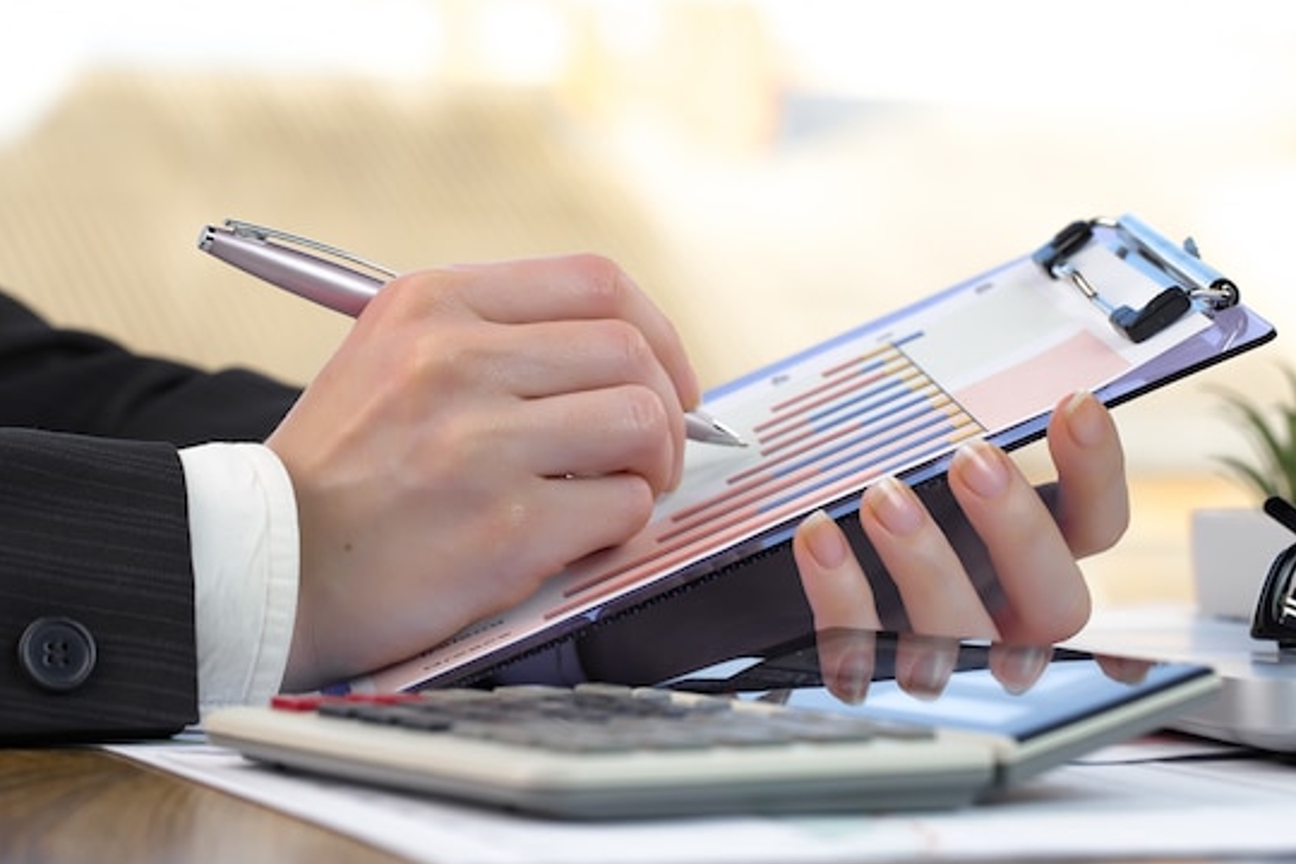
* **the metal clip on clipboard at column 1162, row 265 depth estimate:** 74.9 cm
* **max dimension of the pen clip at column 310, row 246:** 4.8 cm
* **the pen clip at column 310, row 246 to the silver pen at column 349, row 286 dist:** 1.5 cm
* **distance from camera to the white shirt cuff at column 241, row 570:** 73.0 cm
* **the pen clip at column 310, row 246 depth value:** 81.6 cm
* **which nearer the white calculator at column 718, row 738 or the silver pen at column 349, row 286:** the white calculator
